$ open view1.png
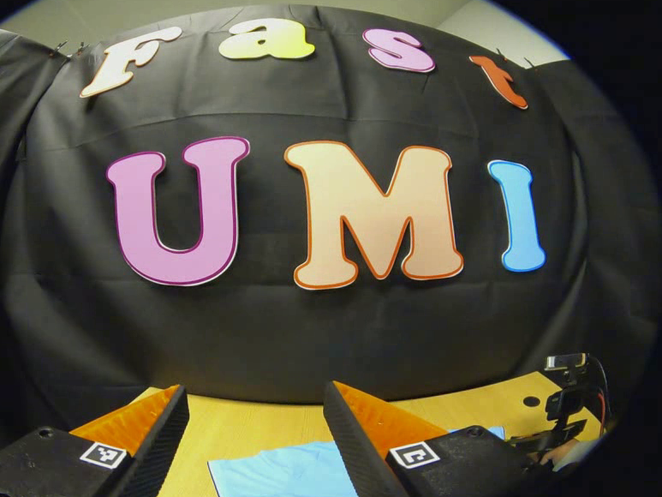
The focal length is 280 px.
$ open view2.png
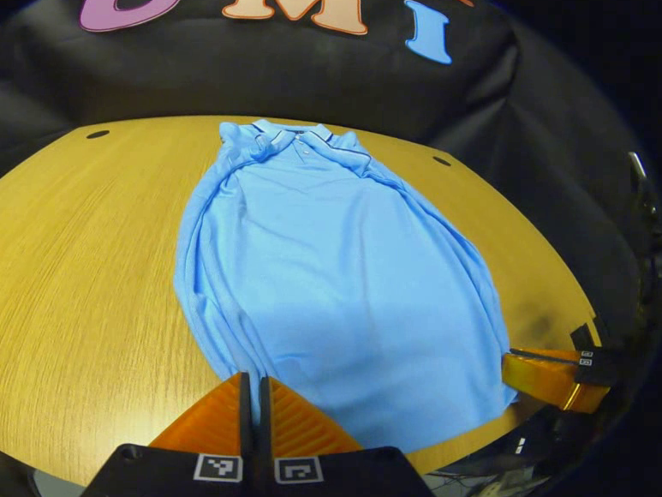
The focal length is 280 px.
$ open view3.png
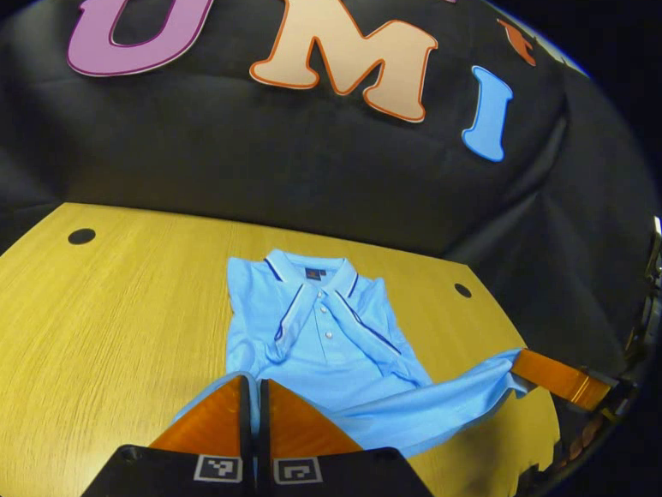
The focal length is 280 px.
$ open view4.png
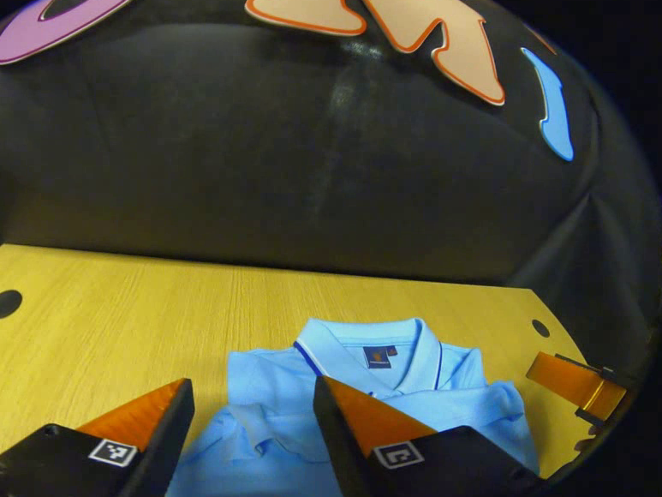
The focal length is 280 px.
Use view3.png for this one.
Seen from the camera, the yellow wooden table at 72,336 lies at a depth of 19cm.
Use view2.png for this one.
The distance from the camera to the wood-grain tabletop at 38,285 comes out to 12cm.
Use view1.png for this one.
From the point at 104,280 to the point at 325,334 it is 48cm.
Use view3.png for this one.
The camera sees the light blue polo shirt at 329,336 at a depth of 34cm.
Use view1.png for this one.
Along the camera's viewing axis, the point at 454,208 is 50cm out.
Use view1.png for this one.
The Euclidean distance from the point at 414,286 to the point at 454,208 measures 19cm.
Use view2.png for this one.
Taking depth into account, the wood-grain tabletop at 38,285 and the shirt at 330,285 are 24cm apart.
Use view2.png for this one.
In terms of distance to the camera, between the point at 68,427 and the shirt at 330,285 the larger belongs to the shirt at 330,285.
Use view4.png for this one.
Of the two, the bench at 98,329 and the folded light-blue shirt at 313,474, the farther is the bench.
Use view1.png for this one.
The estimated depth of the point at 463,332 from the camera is 50cm.
